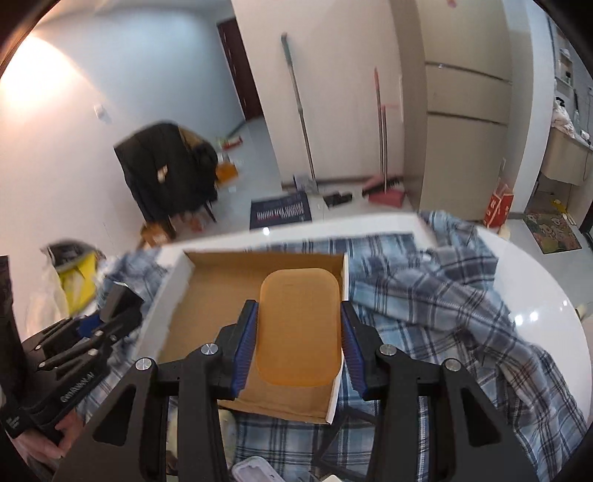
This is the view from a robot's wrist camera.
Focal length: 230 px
distance the spot at (118, 165) to the blue plaid cloth at (445, 304): 2197 millimeters
estimated depth of the flat orange case at (299, 326): 110 millimeters
depth reading for the blue plaid cloth at (445, 304): 195 millimeters
the flat orange case at (299, 326) to the spot at (240, 155) dist: 2854 millimeters
the spot at (171, 149) camera range: 1134 millimeters
farther one between the spot at (287, 174) and the spot at (240, 155): The spot at (240, 155)
